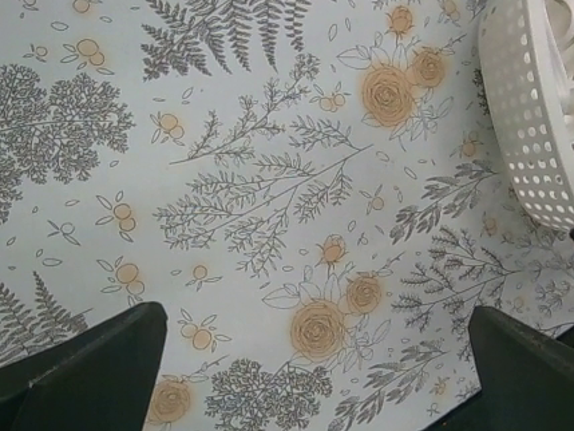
Query: Which of the point at column 43, row 118 and the point at column 458, row 18 is at the greater distance from the camera?
Result: point at column 458, row 18
Query: Does the point at column 245, row 410 or the point at column 66, row 392 sit farther from the camera?
Result: point at column 245, row 410
Query: What's the distance to the point at column 8, row 39 from the camera position in cm? Digits only.
Result: 30.5
Query: Which one is farther, camera-wise: the point at column 51, row 277 or the point at column 493, row 399?
Result: point at column 51, row 277
